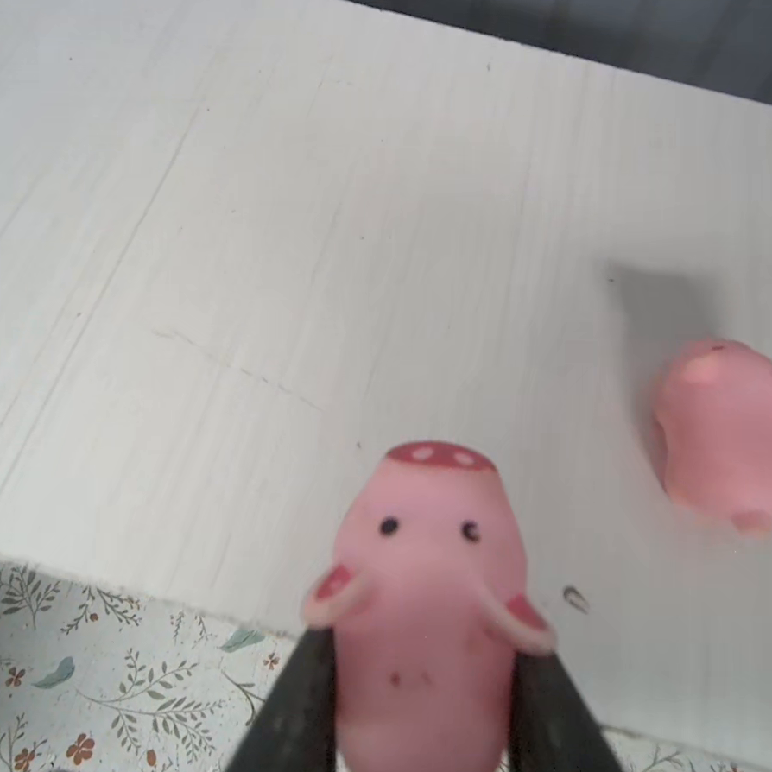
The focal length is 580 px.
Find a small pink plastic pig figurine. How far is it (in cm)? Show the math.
Position in the image: (423, 604)
Edge pixels: (337, 672), (533, 608)
Size in pixels = √((533 − 337)² + (672 − 608)²) = 206 px
Real size ≈ 2.8 cm
Depth = focal length × real size / size in pixels = 580 × 2.8 / 206 = 7.9 cm
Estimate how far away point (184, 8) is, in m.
0.213
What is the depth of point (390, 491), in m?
0.088
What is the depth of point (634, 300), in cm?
17.6
